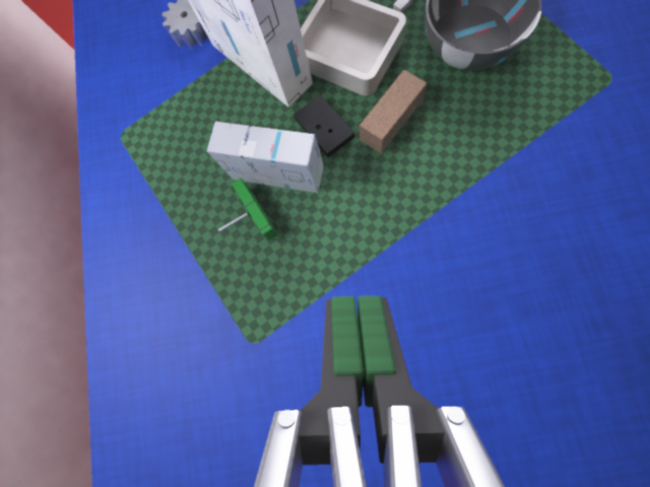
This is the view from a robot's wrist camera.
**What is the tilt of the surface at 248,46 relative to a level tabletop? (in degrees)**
90

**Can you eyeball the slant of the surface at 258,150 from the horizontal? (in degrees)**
0

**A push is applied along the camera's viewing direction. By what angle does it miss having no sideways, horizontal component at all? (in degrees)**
14

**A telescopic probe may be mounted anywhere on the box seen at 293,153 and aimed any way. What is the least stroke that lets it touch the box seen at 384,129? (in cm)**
4.8

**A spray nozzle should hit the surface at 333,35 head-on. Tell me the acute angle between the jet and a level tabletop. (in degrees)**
90

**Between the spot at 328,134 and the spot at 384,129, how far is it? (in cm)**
6.1

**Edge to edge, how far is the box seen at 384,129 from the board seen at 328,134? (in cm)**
0.6

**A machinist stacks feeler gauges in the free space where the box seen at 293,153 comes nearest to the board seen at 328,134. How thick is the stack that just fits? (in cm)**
1.1

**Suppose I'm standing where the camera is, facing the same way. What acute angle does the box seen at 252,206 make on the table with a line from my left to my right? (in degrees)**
58

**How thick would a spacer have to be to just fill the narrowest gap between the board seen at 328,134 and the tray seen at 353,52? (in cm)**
2.4

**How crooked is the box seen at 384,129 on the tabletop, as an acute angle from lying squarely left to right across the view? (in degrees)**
52

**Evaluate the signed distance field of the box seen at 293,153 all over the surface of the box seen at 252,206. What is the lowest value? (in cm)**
0.5

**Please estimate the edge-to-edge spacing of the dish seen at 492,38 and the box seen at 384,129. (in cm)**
3.7

